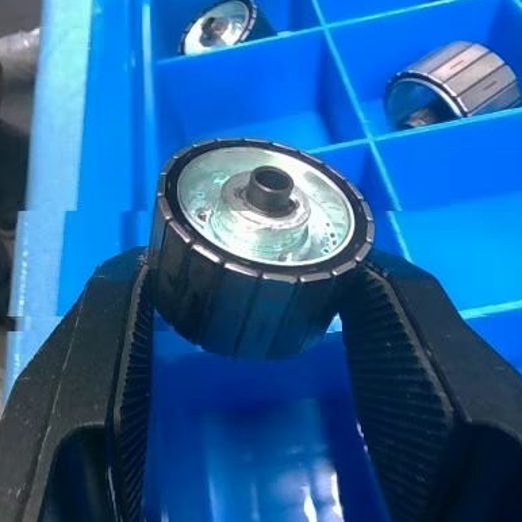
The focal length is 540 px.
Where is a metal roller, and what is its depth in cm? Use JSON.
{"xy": [264, 234], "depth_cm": 8.2}
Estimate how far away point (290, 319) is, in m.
0.083
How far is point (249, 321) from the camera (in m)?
0.083
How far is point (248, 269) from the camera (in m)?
0.077
